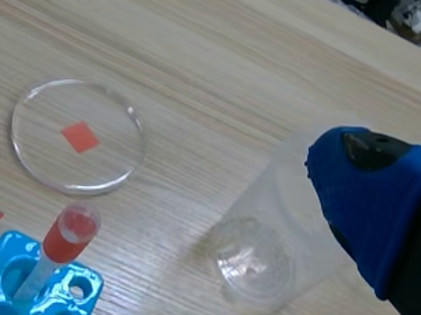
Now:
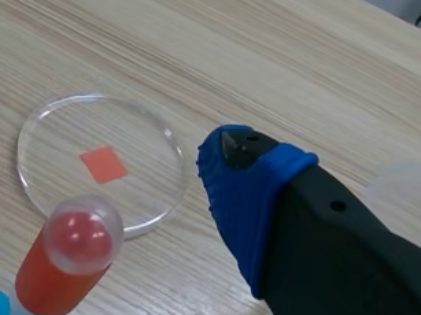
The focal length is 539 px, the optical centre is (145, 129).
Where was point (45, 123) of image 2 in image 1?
[31, 106]
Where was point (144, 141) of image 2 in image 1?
[110, 116]
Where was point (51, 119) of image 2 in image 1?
[35, 102]
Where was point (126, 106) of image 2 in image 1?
[93, 86]
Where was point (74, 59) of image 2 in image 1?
[47, 48]
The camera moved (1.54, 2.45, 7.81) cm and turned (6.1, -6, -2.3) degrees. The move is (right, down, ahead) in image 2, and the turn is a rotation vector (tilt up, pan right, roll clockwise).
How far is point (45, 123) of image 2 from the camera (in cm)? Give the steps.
In image 1: (31, 106)
Lens distortion: small
Corrected for the turn = (31, 106) rotated by (-6.1, 6, 2.3) degrees = (89, 160)
Disparity in x = 89 - 45 = 44 px
Pixels from centre = 89 - 145 = -56 px
Depth = (focal length * move right - pixels from centre * move ahead) / disparity = (539 * 1.54 - (-56) * 7.81) / 44 = (830.06 - (-437.36)) / 44 = 1267.42 / 44 = 28.8 cm
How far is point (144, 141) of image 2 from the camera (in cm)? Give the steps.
In image 1: (110, 116)
Lens distortion: small
Corrected for the turn = (110, 116) rotated by (-6.1, 6, 2.3) degrees = (166, 173)
Disparity in y = 173 - 141 = 32 px
Pixels from centre = 173 - 129 = 44 px
Depth = (focal length * move down - pixels from centre * move ahead) / disparity = (539 * 2.45 - 44 * 7.81) / 32 = (1320.55 - 343.64) / 32 = 976.91 / 32 = 30.5 cm
